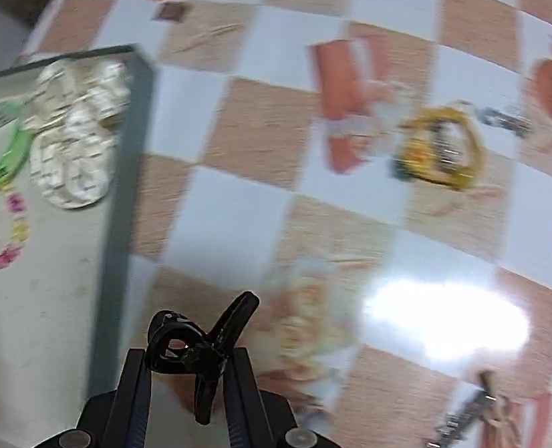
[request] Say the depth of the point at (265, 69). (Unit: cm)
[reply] Roughly 26 centimeters from the viewpoint.
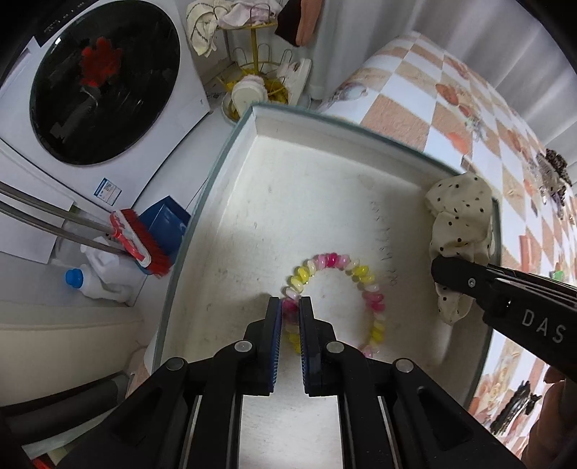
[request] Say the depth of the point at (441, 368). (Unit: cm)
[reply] Roughly 13 centimeters from the viewpoint.
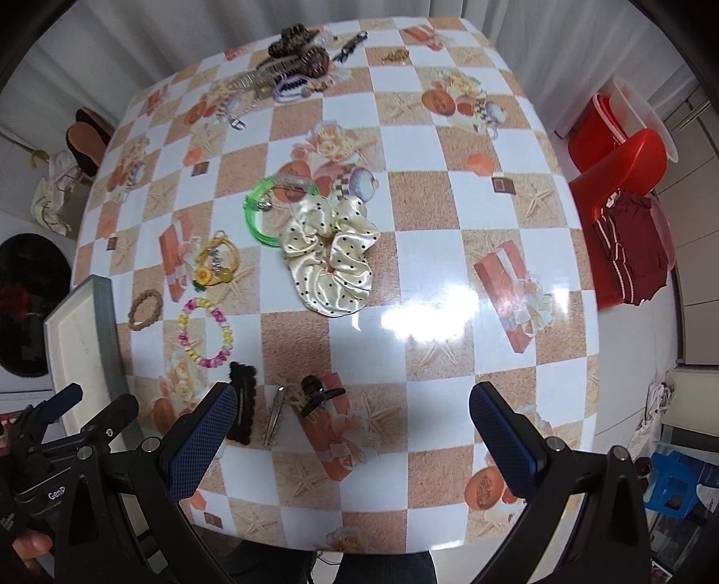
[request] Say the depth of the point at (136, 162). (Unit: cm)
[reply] Roughly 30 centimeters from the viewpoint.
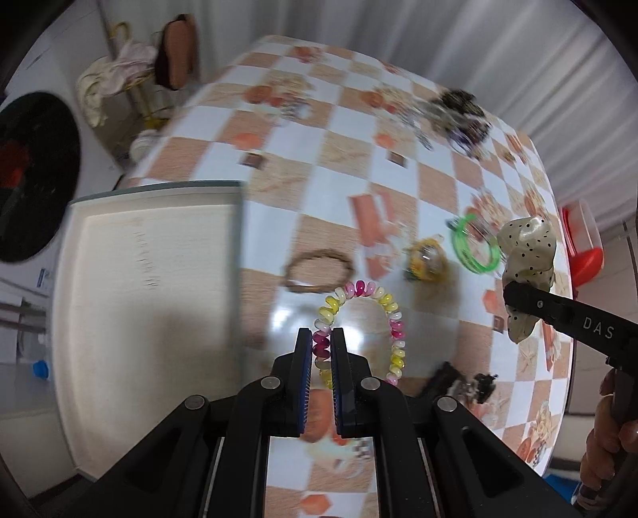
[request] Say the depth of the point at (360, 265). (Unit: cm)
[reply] Roughly 23 centimeters from the viewpoint.
